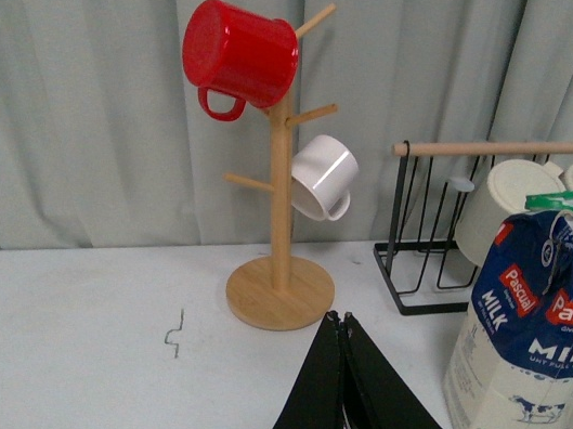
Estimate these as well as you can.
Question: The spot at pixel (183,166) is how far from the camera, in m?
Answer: 0.518 metres.

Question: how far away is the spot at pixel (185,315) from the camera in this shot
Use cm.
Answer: 47.8 centimetres.

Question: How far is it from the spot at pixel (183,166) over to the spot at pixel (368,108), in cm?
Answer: 22.5 centimetres.

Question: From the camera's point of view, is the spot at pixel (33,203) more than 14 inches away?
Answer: Yes.

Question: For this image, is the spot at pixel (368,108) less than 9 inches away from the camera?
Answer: No.

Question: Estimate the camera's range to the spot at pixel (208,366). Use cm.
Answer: 41.6 centimetres.

